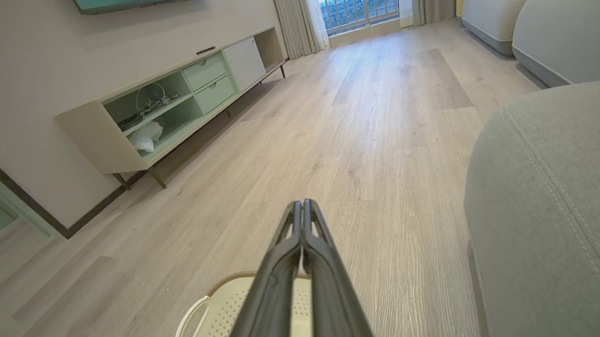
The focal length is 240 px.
the low cabinet at x=175, y=100 z-depth	1.37m
pixel x=433, y=214 z distance from camera	0.65m
pixel x=224, y=122 range from camera	1.90m
Distance (pixel x=339, y=30, pixel x=433, y=214)	3.34m
shallower of pixel x=508, y=259 and pixel x=51, y=151	pixel x=508, y=259
